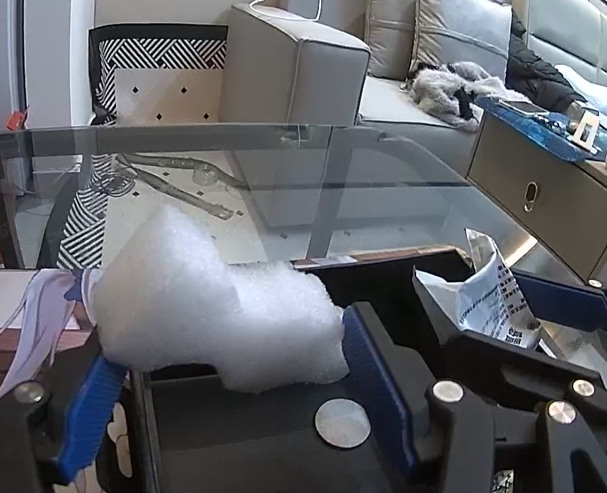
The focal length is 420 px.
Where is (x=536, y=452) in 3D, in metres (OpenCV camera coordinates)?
(0.050, 0.043, 0.069)

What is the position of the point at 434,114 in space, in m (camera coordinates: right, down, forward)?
(0.391, -0.368, 1.120)

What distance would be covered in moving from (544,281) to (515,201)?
2.397 ft

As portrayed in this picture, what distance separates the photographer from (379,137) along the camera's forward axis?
0.600 metres

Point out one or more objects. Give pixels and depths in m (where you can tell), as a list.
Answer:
- glass table [177,173]
- round silver disc [340,421]: 0.206 m
- box [264,483]: 0.171 m
- foam [218,301]: 0.091 m

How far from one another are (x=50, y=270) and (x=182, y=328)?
0.709 feet

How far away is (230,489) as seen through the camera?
165mm

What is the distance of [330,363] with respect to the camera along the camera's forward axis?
122mm

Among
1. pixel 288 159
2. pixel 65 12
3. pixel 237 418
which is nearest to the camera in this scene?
pixel 237 418

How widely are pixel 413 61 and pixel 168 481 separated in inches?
57.32

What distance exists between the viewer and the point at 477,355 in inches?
4.83

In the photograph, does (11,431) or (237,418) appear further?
(237,418)

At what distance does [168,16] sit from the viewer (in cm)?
132.2

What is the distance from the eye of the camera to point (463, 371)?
0.416ft

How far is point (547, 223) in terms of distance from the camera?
2.408ft

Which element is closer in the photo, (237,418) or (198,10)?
(237,418)

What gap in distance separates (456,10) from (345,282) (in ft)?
4.605

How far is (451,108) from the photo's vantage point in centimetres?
109.6
